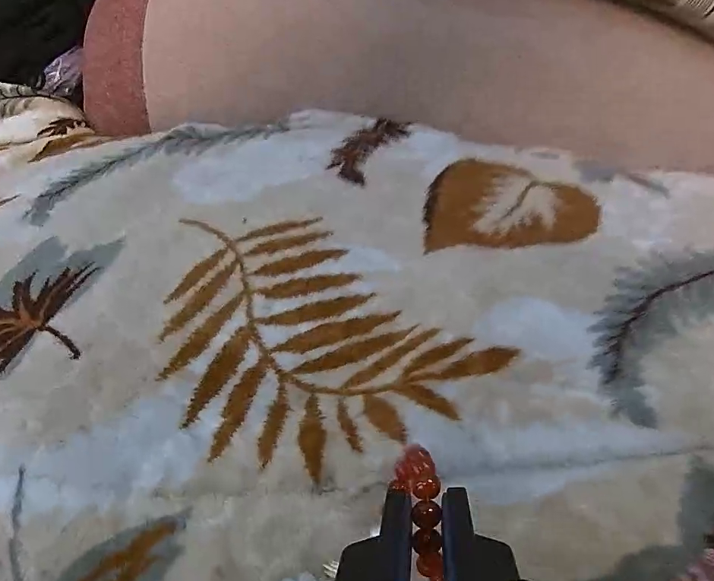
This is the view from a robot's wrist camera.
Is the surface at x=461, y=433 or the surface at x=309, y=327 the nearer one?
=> surface at x=461, y=433
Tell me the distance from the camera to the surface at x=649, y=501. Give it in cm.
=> 14.9
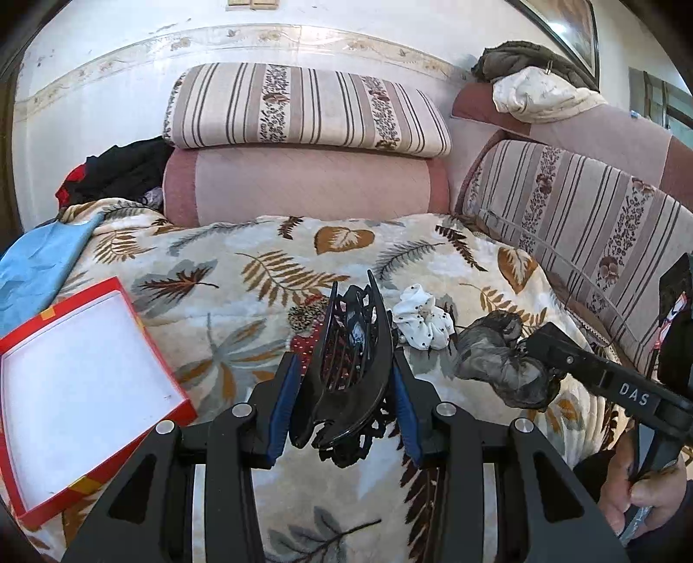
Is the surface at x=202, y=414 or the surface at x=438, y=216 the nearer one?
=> surface at x=202, y=414
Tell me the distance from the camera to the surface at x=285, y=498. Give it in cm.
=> 15.1
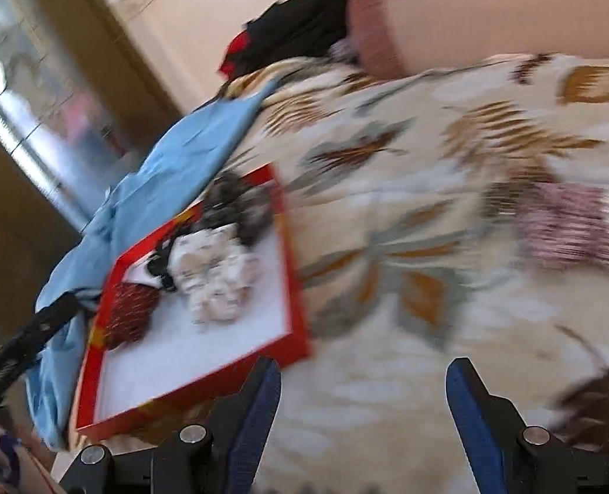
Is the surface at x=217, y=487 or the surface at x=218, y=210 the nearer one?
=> surface at x=217, y=487
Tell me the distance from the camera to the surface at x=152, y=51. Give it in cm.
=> 113.4
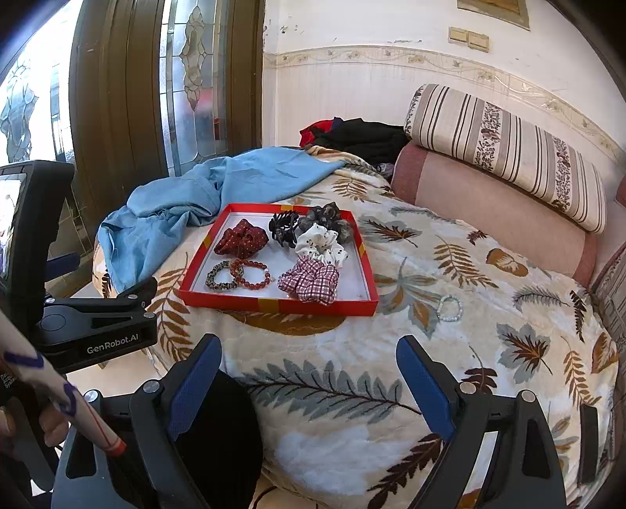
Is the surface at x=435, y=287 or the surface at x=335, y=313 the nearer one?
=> surface at x=335, y=313
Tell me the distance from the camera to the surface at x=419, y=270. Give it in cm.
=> 40.0
